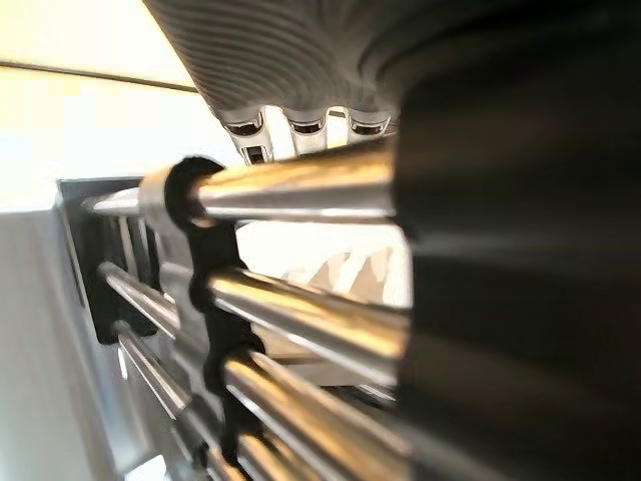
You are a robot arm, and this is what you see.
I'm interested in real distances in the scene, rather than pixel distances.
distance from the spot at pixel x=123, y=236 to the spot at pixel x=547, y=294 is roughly 216 millimeters
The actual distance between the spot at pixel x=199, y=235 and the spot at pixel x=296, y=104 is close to 49 millimeters.
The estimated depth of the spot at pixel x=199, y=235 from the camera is 89 millimeters.
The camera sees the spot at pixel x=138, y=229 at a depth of 190 millimeters.
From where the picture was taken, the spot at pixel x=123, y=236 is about 193 millimeters away.
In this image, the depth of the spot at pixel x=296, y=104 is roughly 96 millimeters.
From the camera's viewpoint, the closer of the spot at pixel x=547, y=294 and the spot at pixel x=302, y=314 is the spot at pixel x=547, y=294.
